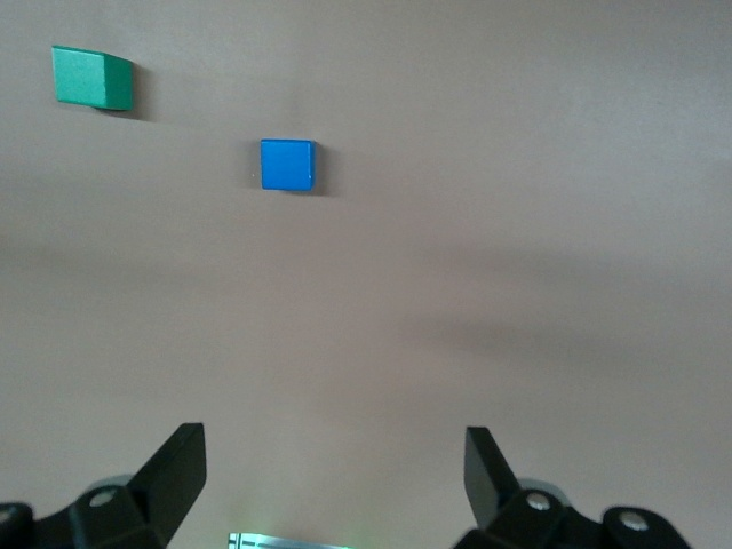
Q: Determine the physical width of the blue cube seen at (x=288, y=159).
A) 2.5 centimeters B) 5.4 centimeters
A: B
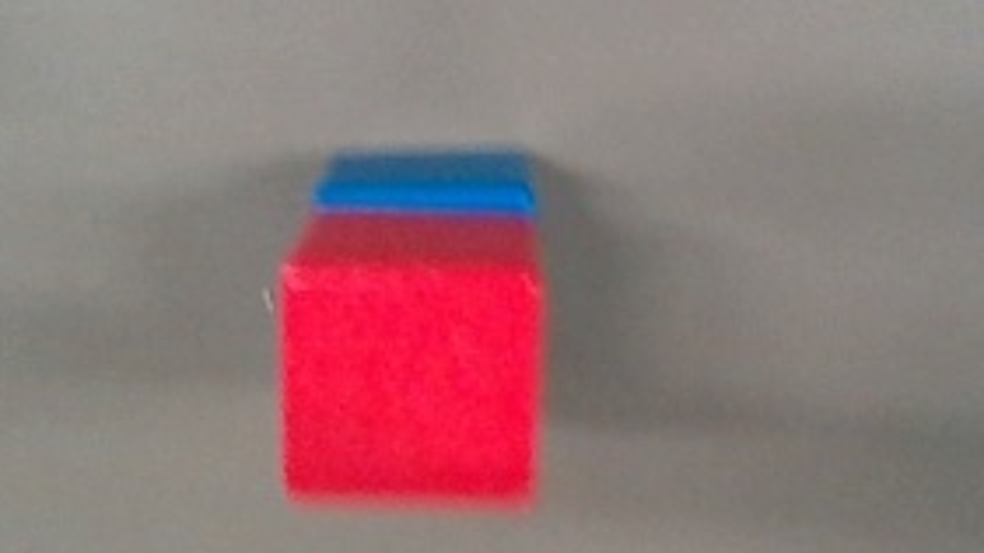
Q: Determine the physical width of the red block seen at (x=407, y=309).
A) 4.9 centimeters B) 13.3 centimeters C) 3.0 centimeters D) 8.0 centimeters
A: A
